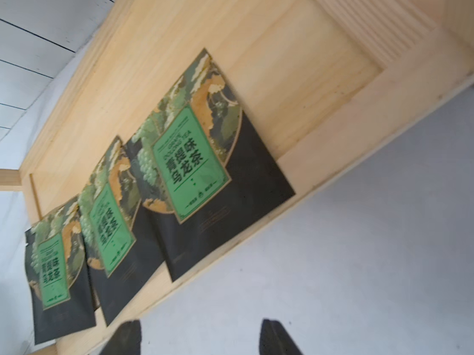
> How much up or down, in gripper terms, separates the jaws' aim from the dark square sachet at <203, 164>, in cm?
Up by 2.7cm
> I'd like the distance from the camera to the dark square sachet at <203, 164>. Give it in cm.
14.6cm
